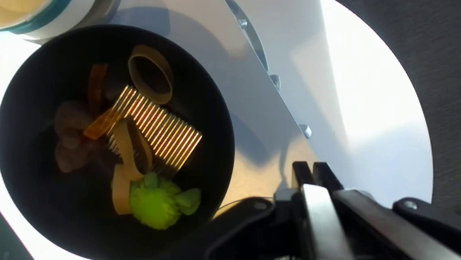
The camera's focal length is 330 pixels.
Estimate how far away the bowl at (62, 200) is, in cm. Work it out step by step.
Real size: about 16.6 cm
Opposite edges: (14, 202), (211, 79)
Size in pixels = sqrt((211 - 14)^2 + (202 - 79)^2) = 232 px
Distance = focal length * real size / size in pixels = 330 * 16.6 / 232 = 23.6 cm
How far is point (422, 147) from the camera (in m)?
0.78
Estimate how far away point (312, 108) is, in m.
0.77
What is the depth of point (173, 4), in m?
0.31
